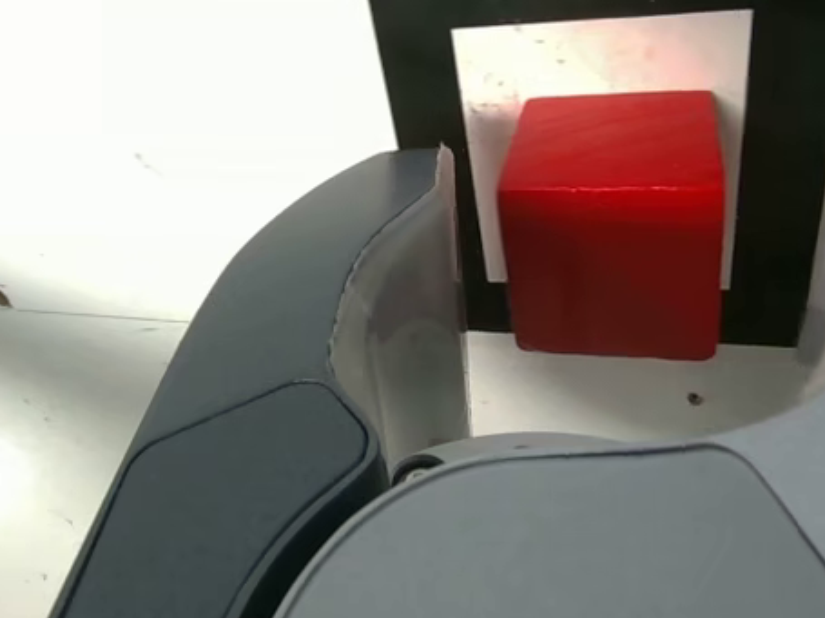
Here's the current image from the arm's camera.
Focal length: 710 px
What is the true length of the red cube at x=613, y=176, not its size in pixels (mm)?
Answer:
Roughly 55 mm
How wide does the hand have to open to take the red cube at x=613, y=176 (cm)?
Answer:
Roughly 3.8 cm
